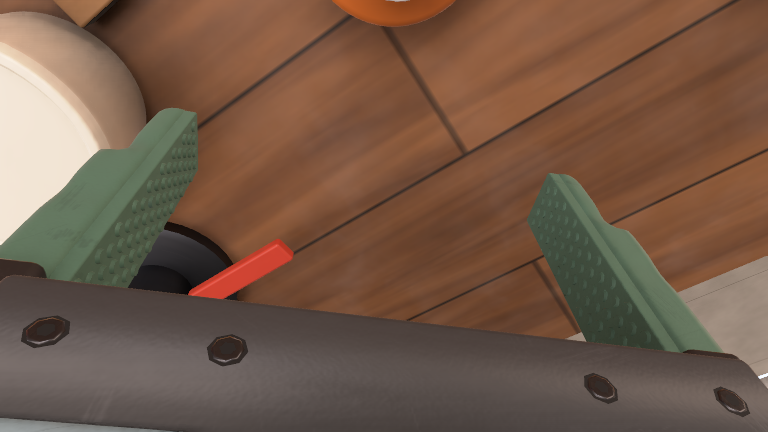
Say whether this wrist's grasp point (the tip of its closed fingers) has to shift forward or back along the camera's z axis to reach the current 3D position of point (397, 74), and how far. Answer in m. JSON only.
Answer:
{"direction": "forward", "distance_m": 0.144}

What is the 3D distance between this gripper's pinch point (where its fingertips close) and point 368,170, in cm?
18.5

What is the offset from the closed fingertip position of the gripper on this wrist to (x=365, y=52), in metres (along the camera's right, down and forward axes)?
(-0.009, -0.086, 0.136)

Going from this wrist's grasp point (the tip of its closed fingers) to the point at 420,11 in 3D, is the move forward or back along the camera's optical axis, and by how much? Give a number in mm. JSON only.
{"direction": "forward", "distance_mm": 55}

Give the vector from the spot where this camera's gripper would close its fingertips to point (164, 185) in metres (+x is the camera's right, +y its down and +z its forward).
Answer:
(-0.052, 0.007, -0.035)

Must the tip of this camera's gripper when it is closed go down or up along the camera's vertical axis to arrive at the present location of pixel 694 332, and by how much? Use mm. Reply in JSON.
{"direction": "down", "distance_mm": 39}

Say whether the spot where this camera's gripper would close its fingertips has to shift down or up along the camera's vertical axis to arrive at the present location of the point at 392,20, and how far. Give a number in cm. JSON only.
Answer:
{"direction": "up", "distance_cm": 7.3}

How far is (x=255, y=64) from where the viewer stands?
29.0 centimetres

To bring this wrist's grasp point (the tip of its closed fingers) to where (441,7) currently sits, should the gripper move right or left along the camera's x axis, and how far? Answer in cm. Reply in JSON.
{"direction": "right", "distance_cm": 2.8}

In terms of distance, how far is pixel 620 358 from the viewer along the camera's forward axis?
2.78 inches

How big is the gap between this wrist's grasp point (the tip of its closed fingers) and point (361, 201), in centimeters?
19.9

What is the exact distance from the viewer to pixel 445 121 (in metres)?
0.316

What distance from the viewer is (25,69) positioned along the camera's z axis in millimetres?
209

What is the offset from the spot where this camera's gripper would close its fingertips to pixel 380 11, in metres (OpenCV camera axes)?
(0.001, -0.075, 0.053)

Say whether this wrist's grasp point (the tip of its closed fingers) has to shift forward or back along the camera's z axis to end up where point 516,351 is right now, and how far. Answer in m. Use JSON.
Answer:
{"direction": "back", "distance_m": 0.084}

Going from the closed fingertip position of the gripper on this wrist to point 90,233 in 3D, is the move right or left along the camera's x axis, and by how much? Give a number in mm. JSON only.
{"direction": "left", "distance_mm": 53}

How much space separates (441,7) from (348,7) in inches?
1.62

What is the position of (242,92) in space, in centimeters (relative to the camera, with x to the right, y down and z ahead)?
(-9.0, -7.9, 30.0)
